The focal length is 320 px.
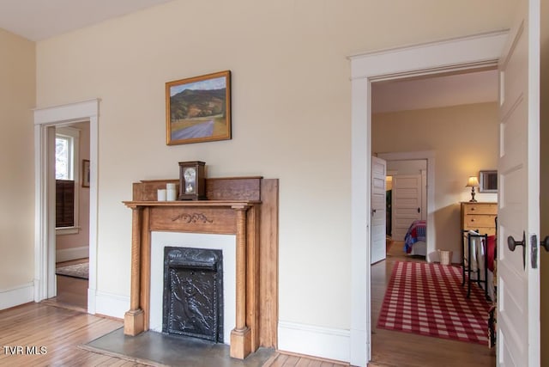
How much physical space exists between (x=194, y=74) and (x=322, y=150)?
1.41 meters

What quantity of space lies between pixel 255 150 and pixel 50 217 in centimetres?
284

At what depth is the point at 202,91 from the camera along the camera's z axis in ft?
9.23

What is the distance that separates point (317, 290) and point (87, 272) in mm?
4053

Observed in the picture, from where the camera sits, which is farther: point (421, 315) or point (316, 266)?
point (421, 315)

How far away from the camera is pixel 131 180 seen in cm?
315

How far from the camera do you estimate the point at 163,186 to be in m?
2.91

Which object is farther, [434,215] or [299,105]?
[434,215]

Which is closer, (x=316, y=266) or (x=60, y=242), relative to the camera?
(x=316, y=266)

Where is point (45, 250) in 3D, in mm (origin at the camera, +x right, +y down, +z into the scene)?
(-2689, 784, 3723)

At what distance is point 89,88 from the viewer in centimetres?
339

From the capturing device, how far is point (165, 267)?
9.12ft

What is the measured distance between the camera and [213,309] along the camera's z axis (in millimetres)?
2574

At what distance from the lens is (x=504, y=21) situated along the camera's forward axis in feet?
6.53

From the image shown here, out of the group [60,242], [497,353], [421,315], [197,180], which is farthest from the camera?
[60,242]

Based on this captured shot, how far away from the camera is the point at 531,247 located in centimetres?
120

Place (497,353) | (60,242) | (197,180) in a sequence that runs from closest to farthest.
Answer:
(497,353), (197,180), (60,242)

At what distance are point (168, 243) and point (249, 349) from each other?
1.12 meters

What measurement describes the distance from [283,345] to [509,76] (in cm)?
230

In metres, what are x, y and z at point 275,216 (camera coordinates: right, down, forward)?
(0.01, 0.26, 2.52)

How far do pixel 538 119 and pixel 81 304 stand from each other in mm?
4219

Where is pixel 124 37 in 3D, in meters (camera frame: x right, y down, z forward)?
(-1.51, -1.47, 3.21)

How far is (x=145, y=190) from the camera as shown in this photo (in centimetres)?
300
